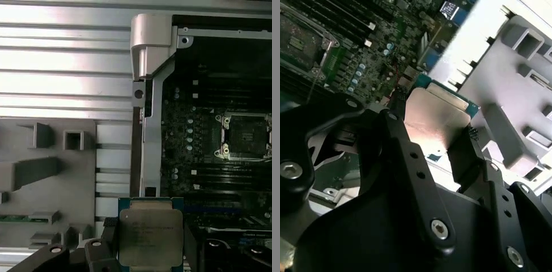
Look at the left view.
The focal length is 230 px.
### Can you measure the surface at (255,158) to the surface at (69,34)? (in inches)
14.5 inches.

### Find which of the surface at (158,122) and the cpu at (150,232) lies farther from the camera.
The surface at (158,122).

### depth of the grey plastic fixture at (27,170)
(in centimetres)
25.8 centimetres.

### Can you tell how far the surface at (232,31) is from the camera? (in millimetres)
206 millimetres.

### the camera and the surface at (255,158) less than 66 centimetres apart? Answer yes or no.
Yes.

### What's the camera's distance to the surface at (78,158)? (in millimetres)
365 millimetres.

